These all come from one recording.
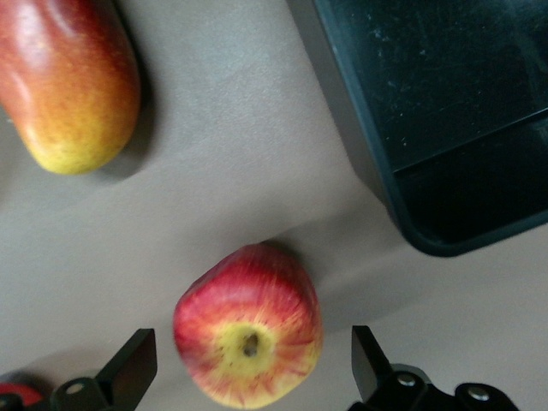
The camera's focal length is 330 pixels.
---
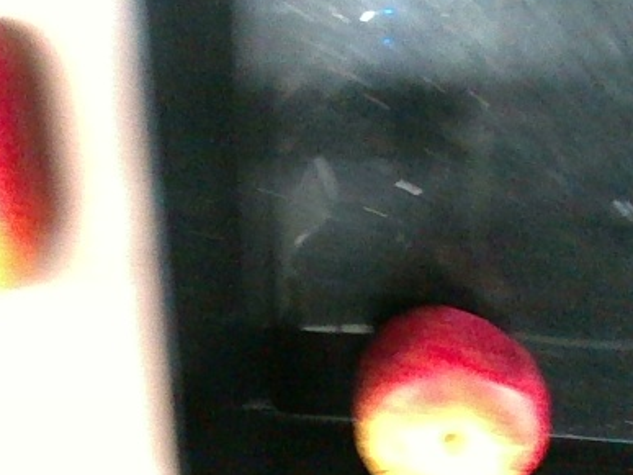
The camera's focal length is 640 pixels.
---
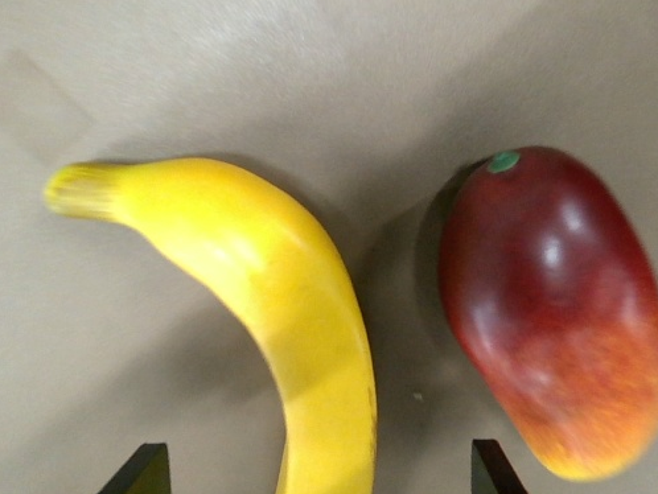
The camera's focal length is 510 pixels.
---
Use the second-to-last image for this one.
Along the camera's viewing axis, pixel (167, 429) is 0.202 m out.
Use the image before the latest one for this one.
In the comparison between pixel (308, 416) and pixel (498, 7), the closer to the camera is pixel (498, 7).
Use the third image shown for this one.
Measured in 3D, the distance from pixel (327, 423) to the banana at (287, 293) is 0.046 m.
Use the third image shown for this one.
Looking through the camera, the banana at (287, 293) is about 0.157 m away.
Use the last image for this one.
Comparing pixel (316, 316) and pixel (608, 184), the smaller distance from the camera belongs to pixel (316, 316).
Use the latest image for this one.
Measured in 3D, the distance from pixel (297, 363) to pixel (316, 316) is 0.017 m.
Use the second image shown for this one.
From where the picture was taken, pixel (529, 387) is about 0.232 m away.
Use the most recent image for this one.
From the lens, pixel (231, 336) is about 0.194 m away.
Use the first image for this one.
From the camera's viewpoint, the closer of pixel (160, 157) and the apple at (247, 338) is the apple at (247, 338).
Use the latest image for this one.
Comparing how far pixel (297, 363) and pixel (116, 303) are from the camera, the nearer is pixel (297, 363).
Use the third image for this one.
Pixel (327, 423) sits 0.167 m from the camera.
